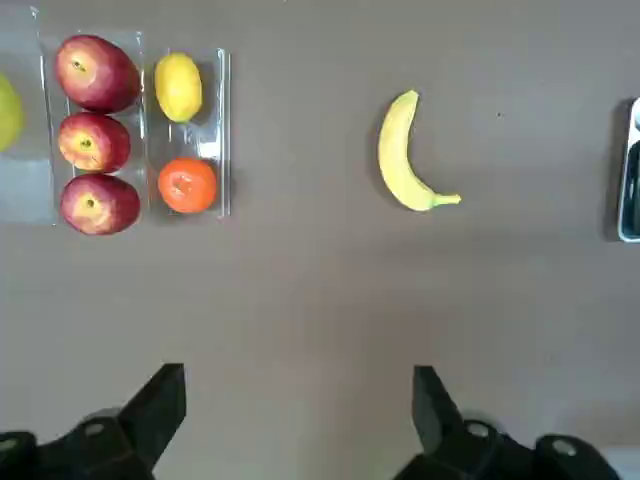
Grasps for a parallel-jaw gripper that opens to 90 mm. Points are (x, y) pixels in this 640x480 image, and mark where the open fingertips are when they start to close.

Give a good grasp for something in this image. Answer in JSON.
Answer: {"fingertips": [[373, 174], [414, 156]]}

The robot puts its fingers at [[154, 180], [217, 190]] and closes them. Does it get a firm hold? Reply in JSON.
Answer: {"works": false, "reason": "blocked"}

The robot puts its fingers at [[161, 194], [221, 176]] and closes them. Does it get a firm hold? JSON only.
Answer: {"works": false, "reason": "blocked"}

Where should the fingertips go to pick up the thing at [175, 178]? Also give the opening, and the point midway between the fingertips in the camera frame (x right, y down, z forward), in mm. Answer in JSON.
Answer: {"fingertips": [[183, 152], [198, 217]], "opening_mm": 90, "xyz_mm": [-179, -83, 533]}

